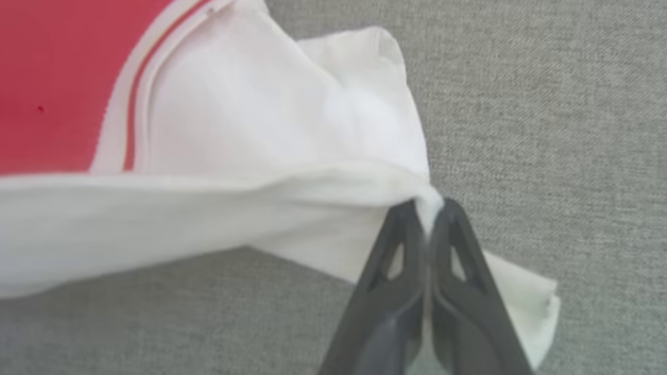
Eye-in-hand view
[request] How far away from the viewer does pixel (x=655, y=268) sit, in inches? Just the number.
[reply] 5.0
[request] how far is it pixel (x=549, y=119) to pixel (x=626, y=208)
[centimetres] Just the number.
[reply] 3.2
